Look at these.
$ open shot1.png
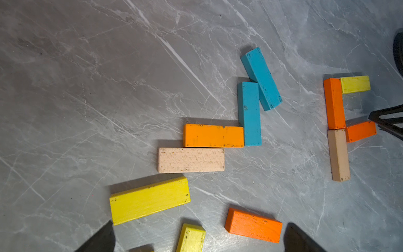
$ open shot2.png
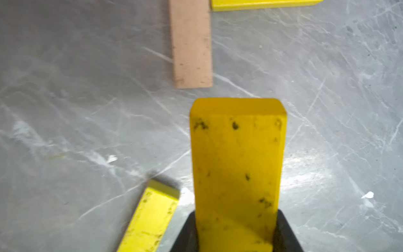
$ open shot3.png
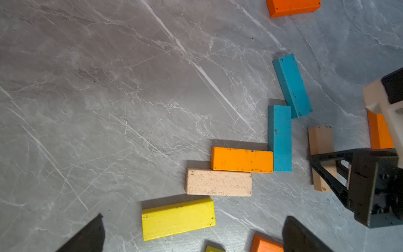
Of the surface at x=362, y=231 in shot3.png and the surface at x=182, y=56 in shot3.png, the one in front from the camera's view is the surface at x=182, y=56 in shot3.png.
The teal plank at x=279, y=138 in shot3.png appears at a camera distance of 264 mm.
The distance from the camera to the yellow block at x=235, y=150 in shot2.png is 66 mm.
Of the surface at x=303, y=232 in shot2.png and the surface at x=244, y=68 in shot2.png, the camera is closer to the surface at x=244, y=68 in shot2.png.
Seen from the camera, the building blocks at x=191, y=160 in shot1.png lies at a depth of 220 mm.
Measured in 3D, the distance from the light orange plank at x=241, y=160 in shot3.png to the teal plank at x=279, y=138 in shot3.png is 66 mm.
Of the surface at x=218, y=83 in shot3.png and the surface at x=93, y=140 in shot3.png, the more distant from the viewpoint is the surface at x=218, y=83 in shot3.png.
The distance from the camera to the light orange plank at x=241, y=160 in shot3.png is 245 mm.
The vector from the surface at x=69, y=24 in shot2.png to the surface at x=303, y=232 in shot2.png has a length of 265 mm.
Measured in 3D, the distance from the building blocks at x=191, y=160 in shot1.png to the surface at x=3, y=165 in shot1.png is 188 mm.
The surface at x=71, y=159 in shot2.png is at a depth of 198 mm.
